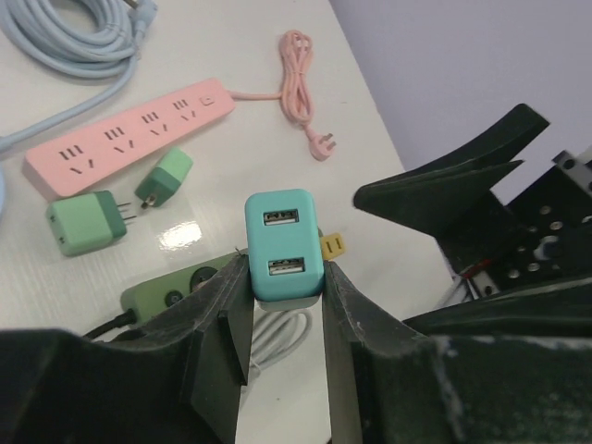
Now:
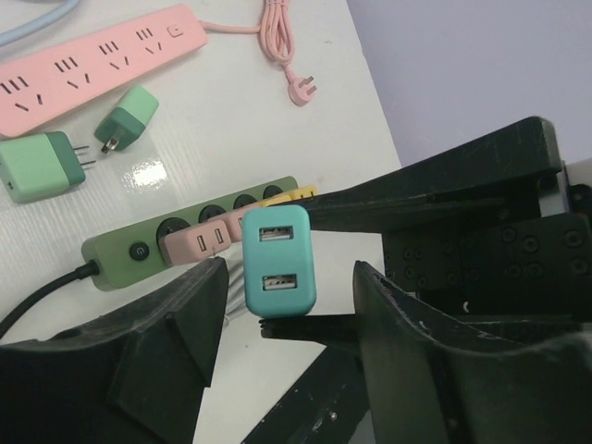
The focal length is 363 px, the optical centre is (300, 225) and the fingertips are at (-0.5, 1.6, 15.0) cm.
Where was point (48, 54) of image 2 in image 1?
[100, 125]
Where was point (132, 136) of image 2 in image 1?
[169, 192]
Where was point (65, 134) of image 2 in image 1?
[110, 193]
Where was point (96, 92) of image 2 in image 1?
[138, 156]
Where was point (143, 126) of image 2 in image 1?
[179, 182]
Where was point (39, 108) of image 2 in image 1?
[90, 171]
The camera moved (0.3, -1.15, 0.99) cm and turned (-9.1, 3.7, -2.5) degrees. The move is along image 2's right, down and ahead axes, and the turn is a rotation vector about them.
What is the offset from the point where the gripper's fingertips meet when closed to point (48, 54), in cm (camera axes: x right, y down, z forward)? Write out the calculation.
In image 1: (100, 125)
Lens distortion: small
With the camera's turn undone = (100, 125) rotated by (9.1, -3.7, 2.5) degrees = (61, 44)
Parallax in x = 61 - 48 = 13 px
Pixels from centre = 61 - 300 = -239 px
Depth = (focal length * move right - pixels from centre * move ahead) / parallax = (363 * 0.3 - (-239) * 0.99) / 13 = (108.9 - (-236.61)) / 13 = 345.51 / 13 = 26.6 cm
Right of the camera ≈ -18.7 cm
Down from the camera ≈ -12.7 cm
From the fingertips = (right, down, depth) - fingertips = (-18.7, -12.7, 26.6) - (-0.5, 1.6, 15.0) = (-18.2, -14.3, 11.6) cm
Between the fingers? no
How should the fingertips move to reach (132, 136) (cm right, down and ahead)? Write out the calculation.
In image 1: (169, 192)
Lens distortion: small, but there's too little parallax to triangulate reliably
Estimated depth ≈ 29.7 cm
Right of the camera = (x - centre x) * depth / focal length = (132 - 300) * 29.7 / 363 = -13.7 cm
Down from the camera = (y - centre y) * depth / focal length = (136 - 225) * 29.7 / 363 = -7.3 cm
From the fingertips = (right, down, depth) - fingertips = (-13.7, -7.3, 29.7) - (-0.5, 1.6, 15.0) = (-13.2, -8.9, 14.7) cm
Between the fingers? no
